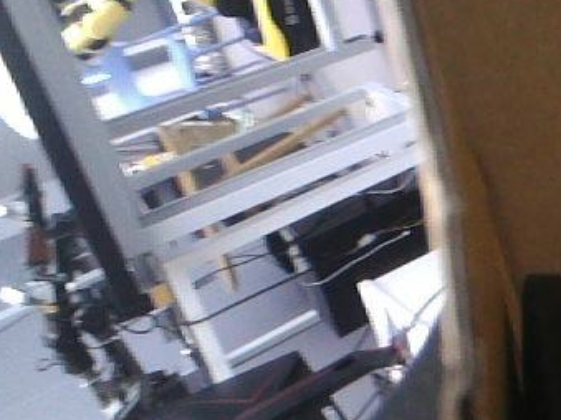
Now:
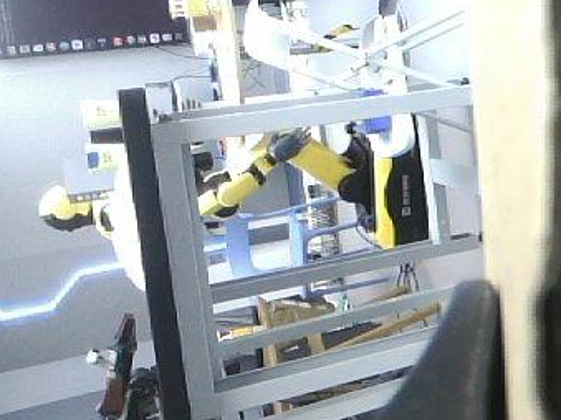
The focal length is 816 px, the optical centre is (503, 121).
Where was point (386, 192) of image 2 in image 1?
[267, 4]
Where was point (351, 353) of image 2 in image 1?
[270, 170]
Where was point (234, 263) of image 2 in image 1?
[121, 93]
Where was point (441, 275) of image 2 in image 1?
[341, 79]
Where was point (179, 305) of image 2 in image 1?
[78, 149]
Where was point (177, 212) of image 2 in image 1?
[47, 55]
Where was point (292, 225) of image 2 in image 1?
[171, 46]
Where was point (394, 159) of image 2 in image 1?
out of view
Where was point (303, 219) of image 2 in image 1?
[182, 38]
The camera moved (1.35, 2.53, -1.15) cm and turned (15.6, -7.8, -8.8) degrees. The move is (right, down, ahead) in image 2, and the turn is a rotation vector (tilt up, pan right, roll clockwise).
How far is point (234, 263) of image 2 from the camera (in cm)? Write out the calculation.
Match in image 1: (121, 93)
Lens distortion: small
Without the rotation = (121, 93) rotated by (-15.6, 7.8, 8.8) degrees = (235, 265)
Shift in y = 265 − 263 = 2 px, too small to triangulate
Depth ≈ 390.5 cm
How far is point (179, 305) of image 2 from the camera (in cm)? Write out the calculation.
Match in image 1: (78, 149)
Lens distortion: small
Without the rotation = (78, 149) rotated by (-15.6, 7.8, 8.8) degrees = (182, 313)
Shift in y = 313 − 305 = 8 px, too small to triangulate
Depth ≈ 158.5 cm
